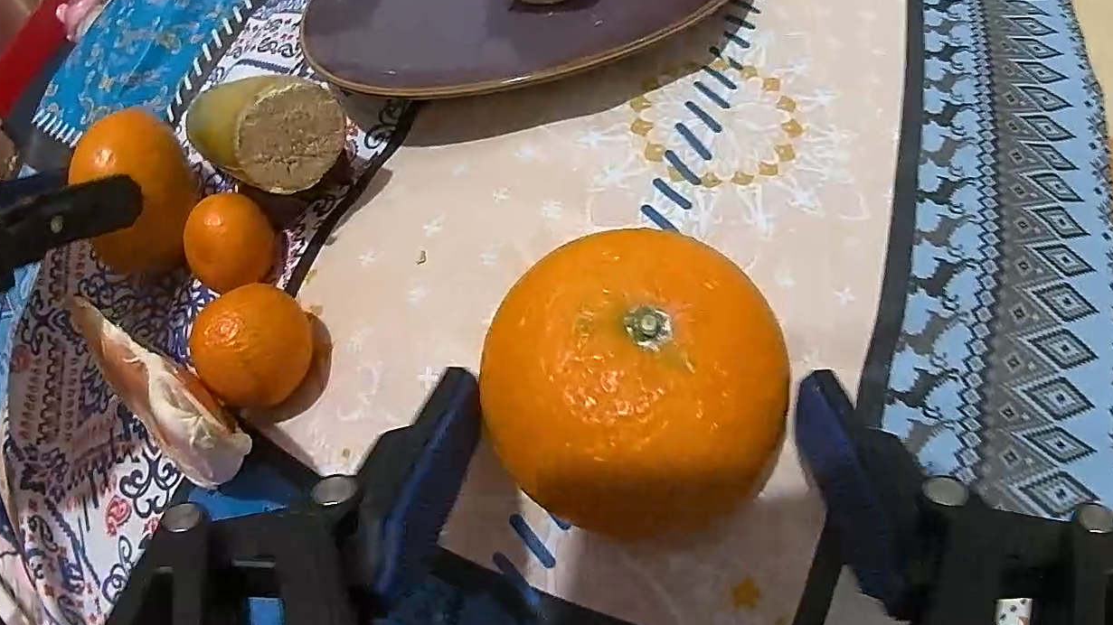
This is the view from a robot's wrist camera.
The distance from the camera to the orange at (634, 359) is 9.2 cm.
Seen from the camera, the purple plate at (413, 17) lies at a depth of 21.1 cm.
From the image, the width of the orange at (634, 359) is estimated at 5.8 cm.
